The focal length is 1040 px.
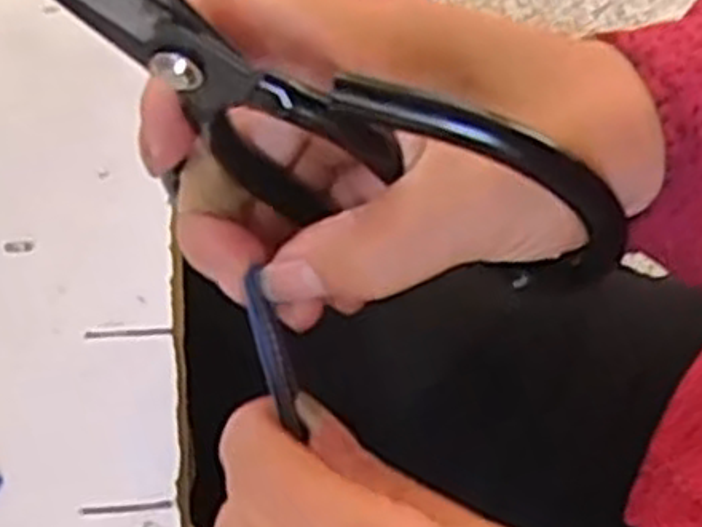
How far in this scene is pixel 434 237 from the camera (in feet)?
0.79

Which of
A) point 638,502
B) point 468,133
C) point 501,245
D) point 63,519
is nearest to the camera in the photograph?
point 468,133

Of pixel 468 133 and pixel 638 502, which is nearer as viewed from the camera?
pixel 468 133

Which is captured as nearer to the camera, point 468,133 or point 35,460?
point 468,133

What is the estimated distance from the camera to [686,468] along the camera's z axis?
0.49 m

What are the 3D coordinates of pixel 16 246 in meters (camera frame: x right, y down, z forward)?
(-0.110, -0.006, 0.334)

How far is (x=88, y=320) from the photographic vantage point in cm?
32.2

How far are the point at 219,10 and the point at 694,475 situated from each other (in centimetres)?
34.9

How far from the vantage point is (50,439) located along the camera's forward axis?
302mm

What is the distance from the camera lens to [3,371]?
1.023 feet

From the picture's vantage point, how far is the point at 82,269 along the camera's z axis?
1.084ft

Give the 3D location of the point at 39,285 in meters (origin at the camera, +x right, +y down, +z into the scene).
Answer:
(-0.101, 0.007, 0.329)

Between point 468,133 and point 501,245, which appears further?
point 501,245

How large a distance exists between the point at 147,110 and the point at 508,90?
0.278 feet

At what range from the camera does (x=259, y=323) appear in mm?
255

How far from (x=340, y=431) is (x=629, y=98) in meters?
0.10

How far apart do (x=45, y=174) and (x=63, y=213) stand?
0.060ft

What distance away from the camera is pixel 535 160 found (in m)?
0.23

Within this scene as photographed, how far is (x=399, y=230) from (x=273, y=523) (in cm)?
7.2

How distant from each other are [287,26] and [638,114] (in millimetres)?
83

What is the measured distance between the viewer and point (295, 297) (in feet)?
0.85

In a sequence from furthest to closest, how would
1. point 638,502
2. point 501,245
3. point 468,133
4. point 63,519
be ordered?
point 638,502 > point 63,519 > point 501,245 > point 468,133

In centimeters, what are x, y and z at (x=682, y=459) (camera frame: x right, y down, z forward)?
(15.4, 9.2, 49.9)
